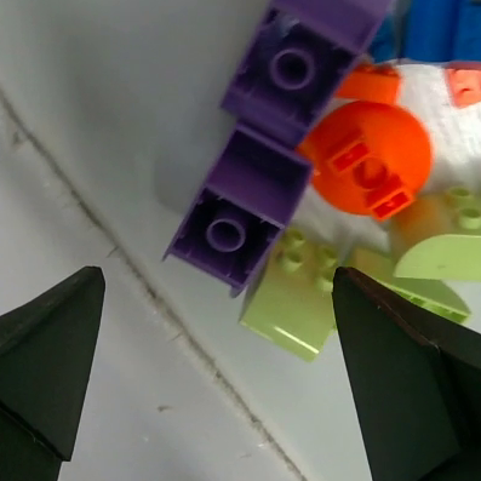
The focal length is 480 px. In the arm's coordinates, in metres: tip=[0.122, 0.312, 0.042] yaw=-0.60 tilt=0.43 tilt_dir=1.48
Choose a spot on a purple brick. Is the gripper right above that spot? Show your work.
Purple brick: at (245, 205)
Going straight down, the gripper lands at: (229, 242)
Gap right in the image ≈ 0.007 m
Gap up in the image ≈ 0.017 m
Image right, in the arm's axes = (cos(yaw), sin(yaw)) = (cos(-0.60), sin(-0.60)) = (0.825, -0.565)
Image up, in the arm's axes = (-sin(yaw), cos(yaw)) = (0.565, 0.825)
Move = gap right × image right + gap up × image up = 0.007 × (0.825, -0.565) + 0.017 × (0.565, 0.825) = (0.015, 0.010) m
New position = tip + move = (0.122, 0.312) + (0.015, 0.010) = (0.137, 0.322) m
Length of the move = √(0.015² + 0.010²) = 0.018 m
Lined up (within 0.02 m)? 0.018 < 0.02, so yes
